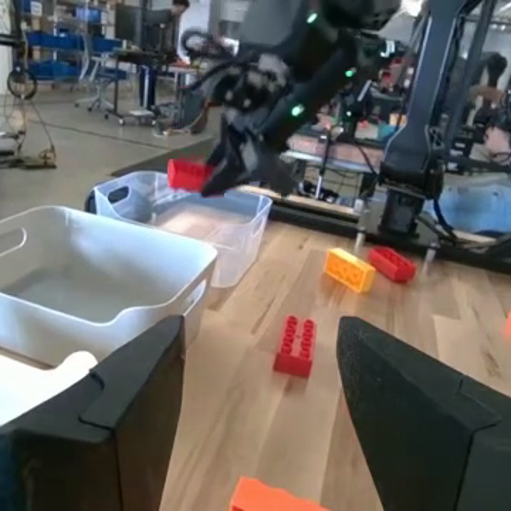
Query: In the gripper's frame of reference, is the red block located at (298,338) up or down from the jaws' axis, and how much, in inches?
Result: Down: 6.0 in.
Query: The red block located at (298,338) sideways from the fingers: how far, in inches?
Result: Right: 2.1 in.
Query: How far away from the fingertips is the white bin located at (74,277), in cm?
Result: Around 40.9 cm.
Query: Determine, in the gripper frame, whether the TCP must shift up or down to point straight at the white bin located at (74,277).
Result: Down.
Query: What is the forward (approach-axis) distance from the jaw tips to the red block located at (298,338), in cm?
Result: Around 27.1 cm.
